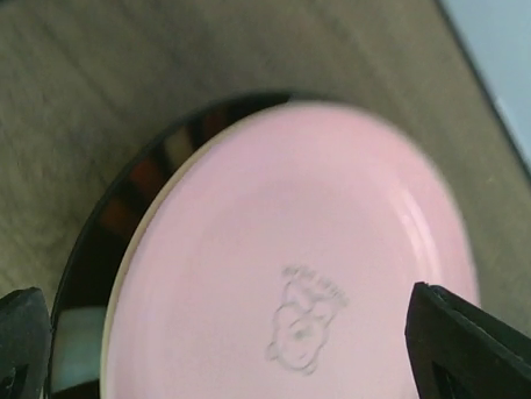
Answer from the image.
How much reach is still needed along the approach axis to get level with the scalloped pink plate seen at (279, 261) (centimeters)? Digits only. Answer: 10.0
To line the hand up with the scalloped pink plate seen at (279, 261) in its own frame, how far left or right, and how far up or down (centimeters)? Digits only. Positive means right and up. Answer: (2.5, -6.6)
